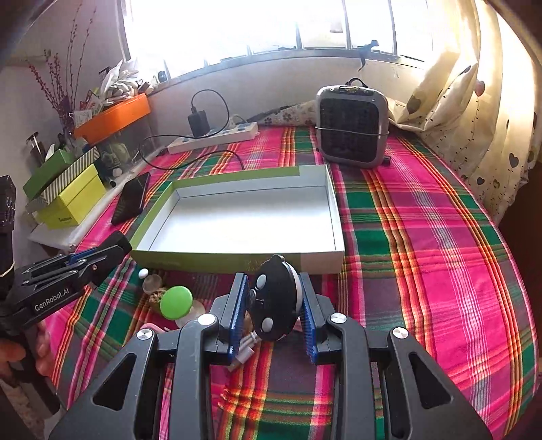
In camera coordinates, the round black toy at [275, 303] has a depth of 99 mm.
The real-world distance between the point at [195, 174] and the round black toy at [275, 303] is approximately 353 mm.
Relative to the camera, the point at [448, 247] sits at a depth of 177 mm.
